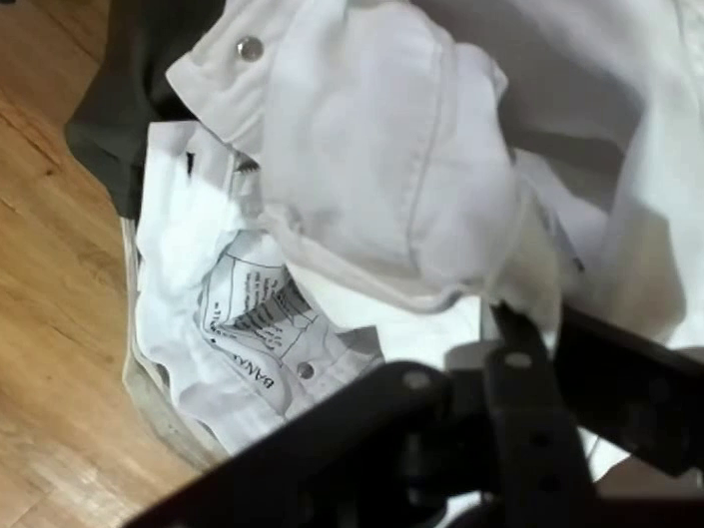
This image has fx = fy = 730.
In this image, which is closer: the surface at column 34, row 234 or the printed label near column 258, row 298?
a. the printed label near column 258, row 298
b. the surface at column 34, row 234
a. the printed label near column 258, row 298
Give me the range from the camera to the surface at column 300, row 436.
a. 205 mm
b. 107 mm
b. 107 mm
At what distance from the camera does the surface at column 94, row 388 appear?
a. 2090 mm
b. 1116 mm
c. 3916 mm
b. 1116 mm
Give me the range from the camera to the surface at column 151, row 484.
a. 1781 mm
b. 1176 mm
c. 2699 mm
d. 4088 mm
b. 1176 mm
Estimate depth: the surface at column 87, row 505.
a. 2125 mm
b. 3888 mm
c. 7114 mm
d. 1161 mm
d. 1161 mm
how far away is the surface at column 151, row 484 from the printed label near column 258, row 298
a. 1941 mm
b. 950 mm
b. 950 mm
